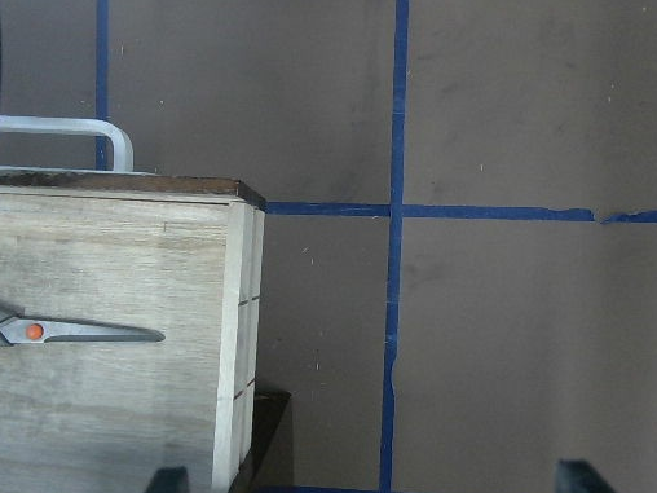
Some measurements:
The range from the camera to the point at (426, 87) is four hundred seventy-three millimetres.
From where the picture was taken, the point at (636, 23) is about four hundred fifty-nine millimetres away.
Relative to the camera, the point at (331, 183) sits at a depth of four hundred eighty-three millimetres.
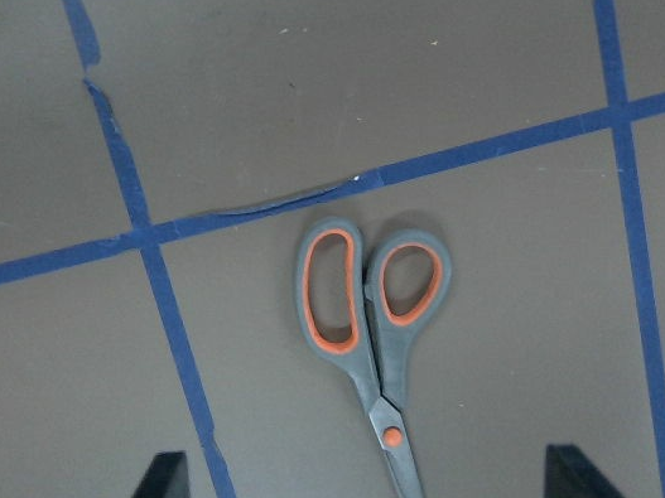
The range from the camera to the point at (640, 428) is three hundred twenty-one millimetres.
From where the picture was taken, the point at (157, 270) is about two hundred eighty-seven millimetres away.
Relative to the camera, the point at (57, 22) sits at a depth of two hundred sixty-three millimetres.
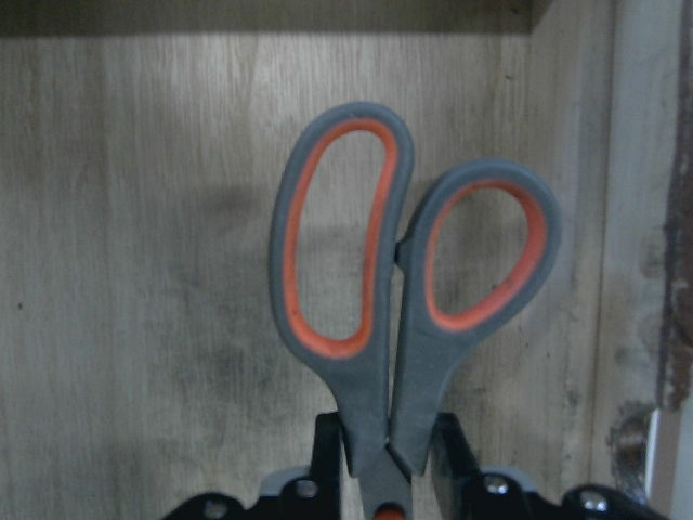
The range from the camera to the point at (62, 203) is one hundred seventy-seven millimetres.
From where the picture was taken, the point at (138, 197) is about one hundred seventy-eight millimetres away.
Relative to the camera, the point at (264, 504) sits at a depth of one hundred thirteen millimetres.
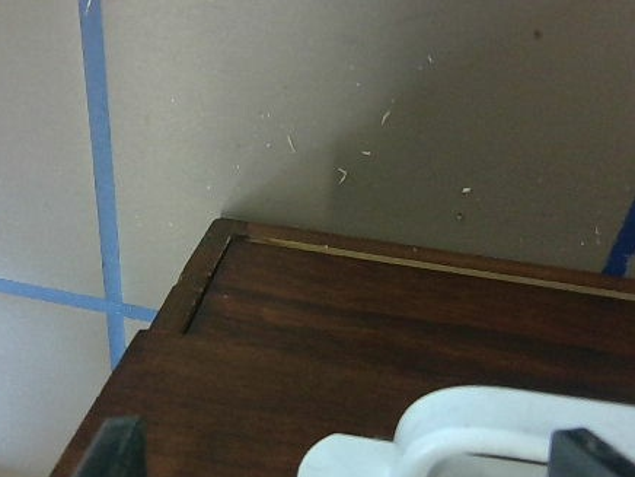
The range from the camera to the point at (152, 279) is three hundred fifty-three millimetres.
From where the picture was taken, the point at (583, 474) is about one hundred twenty-five millimetres away.
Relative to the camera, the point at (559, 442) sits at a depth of one hundred thirty-eight millimetres.
